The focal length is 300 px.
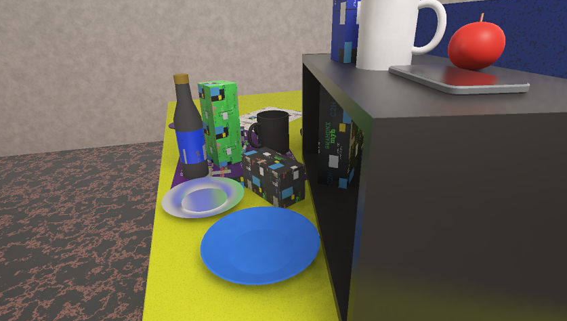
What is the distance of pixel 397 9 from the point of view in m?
0.38

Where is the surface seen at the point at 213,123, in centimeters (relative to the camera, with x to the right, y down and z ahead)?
(-16.6, -8.7, 70.2)

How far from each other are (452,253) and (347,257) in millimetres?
191

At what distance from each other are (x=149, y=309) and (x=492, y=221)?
387mm

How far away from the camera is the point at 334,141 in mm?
576

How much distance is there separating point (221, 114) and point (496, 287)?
0.59m

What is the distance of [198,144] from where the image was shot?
26.17 inches

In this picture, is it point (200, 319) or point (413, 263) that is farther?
point (200, 319)

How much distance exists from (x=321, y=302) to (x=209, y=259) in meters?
0.17

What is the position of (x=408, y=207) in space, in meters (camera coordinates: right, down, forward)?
(0.097, 0.037, 0.233)

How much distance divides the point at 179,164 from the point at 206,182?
15.5cm

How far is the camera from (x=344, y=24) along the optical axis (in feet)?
1.58

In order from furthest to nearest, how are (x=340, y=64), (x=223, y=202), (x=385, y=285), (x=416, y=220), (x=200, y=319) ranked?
(x=223, y=202) → (x=340, y=64) → (x=200, y=319) → (x=385, y=285) → (x=416, y=220)

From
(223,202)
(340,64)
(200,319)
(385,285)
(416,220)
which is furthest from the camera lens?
(223,202)

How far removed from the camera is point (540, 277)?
10.59 inches

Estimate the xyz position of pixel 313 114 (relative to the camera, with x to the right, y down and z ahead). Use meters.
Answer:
(0.072, -0.114, 0.733)

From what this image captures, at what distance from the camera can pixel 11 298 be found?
136.4cm

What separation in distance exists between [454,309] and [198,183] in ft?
1.68

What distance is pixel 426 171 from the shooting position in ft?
0.72

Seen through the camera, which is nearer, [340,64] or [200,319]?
[200,319]

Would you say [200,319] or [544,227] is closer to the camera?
[544,227]

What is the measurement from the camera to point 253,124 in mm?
775

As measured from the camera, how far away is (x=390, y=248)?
24.9cm
